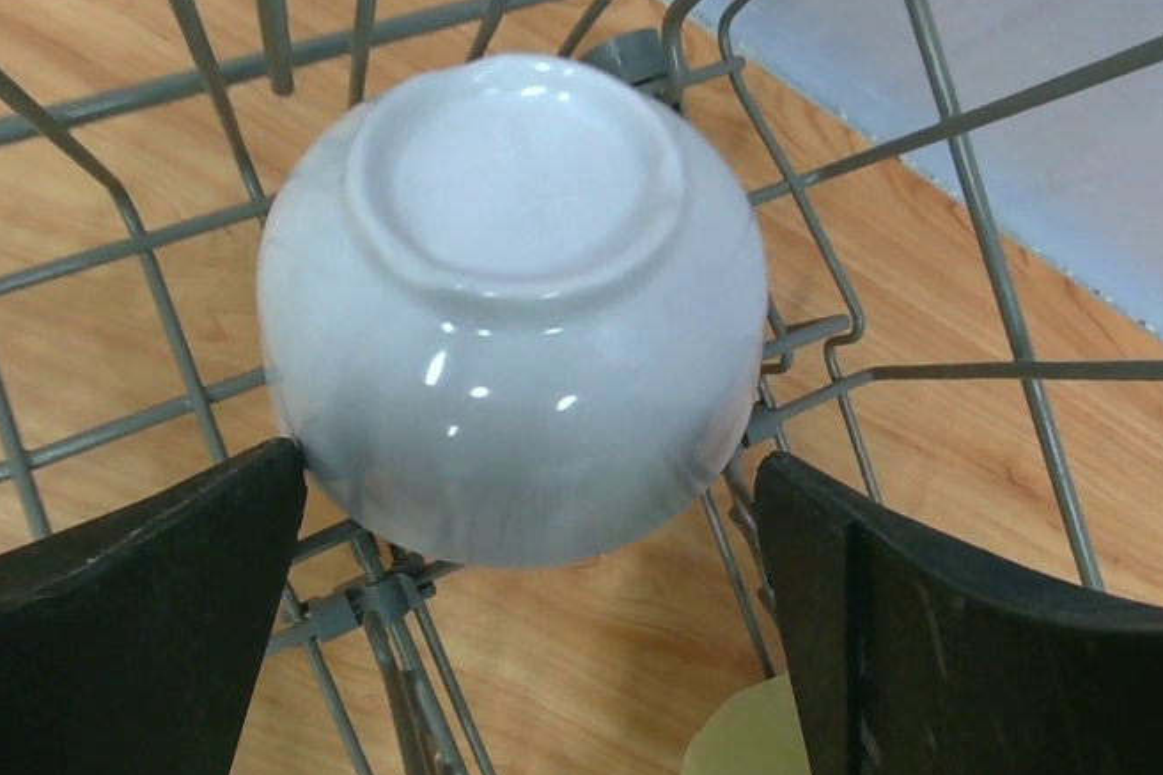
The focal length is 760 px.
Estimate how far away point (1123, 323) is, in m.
0.329
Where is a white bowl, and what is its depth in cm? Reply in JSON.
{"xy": [513, 302], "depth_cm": 10.7}
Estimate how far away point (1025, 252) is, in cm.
31.2
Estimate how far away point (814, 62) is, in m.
0.278
